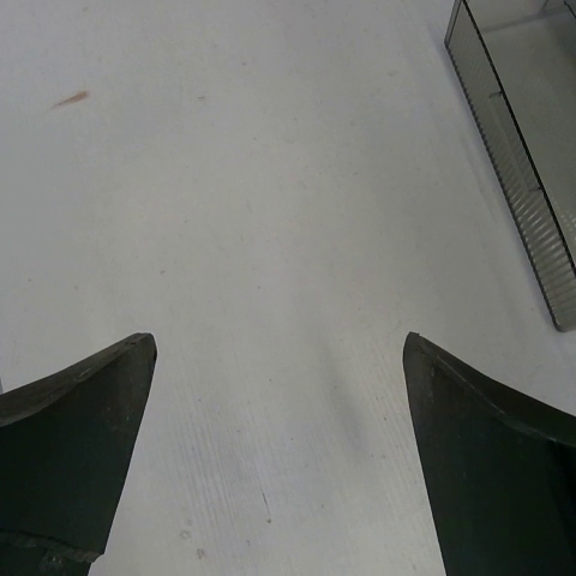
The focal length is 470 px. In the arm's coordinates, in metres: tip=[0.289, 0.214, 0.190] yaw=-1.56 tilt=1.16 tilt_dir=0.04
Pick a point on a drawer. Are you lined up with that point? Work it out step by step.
Drawer: pixel (514, 156)
Spot straight below the gripper: (304, 388)
Gap right in the image ≈ 0.138 m
Gap up in the image ≈ 0.146 m
Image right, in the arm's axes = (cos(yaw), sin(yaw)) = (cos(-1.56), sin(-1.56)) = (0.011, -1.000)
Image up, in the arm's axes = (-sin(yaw), cos(yaw)) = (1.000, 0.011)
Move = gap right × image right + gap up × image up = 0.138 × (0.011, -1.000) + 0.146 × (1.000, 0.011) = (0.148, -0.136) m
Target = tip + move = (0.289, 0.214) + (0.148, -0.136) = (0.437, 0.078) m
Distance to move = √(0.148² + (-0.136)²) = 0.201 m
Lined up (within 0.02 m)? 0.201 ≥ 0.02, so no
